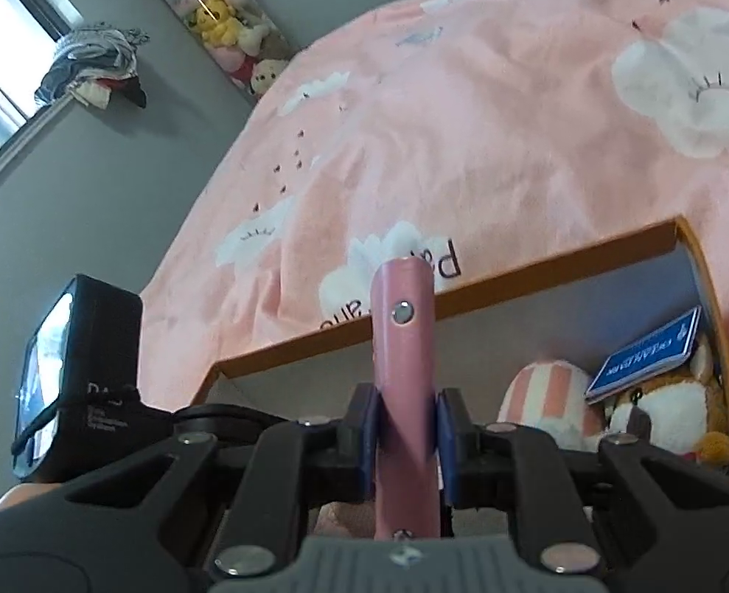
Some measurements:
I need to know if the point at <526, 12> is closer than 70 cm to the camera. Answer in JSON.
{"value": true}

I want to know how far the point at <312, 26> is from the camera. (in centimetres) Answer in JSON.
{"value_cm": 197.6}

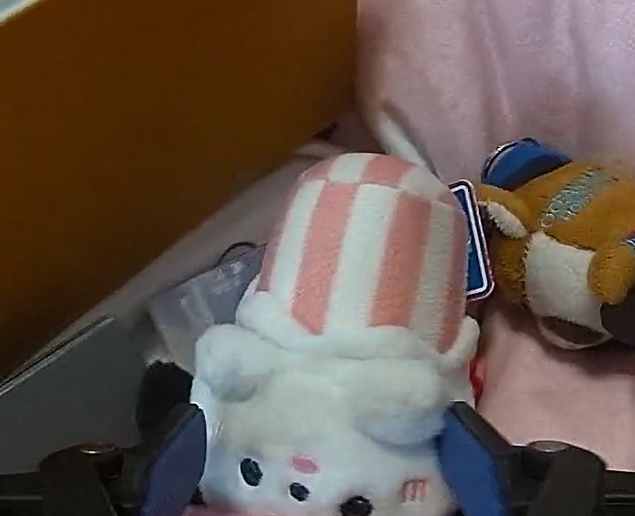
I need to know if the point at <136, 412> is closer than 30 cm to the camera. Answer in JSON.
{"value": true}

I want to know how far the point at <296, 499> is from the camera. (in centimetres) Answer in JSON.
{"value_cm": 13.7}

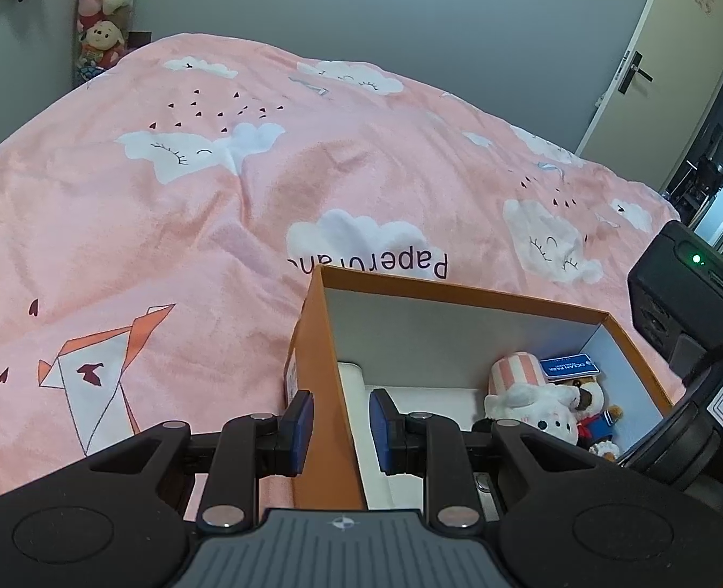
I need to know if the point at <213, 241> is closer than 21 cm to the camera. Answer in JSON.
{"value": false}

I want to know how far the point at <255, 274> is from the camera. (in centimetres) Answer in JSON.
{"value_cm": 34.1}

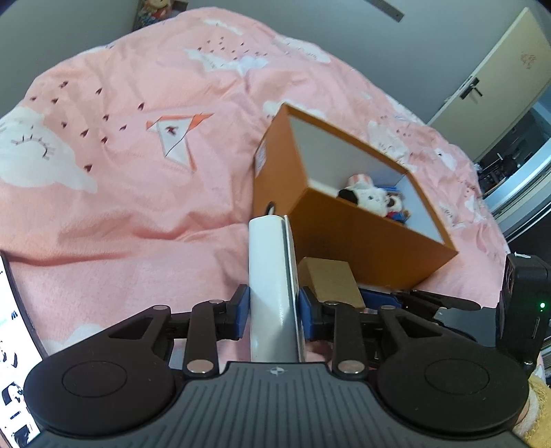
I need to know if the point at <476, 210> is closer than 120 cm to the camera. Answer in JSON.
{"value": true}

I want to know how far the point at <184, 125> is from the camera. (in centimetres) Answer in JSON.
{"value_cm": 36.1}

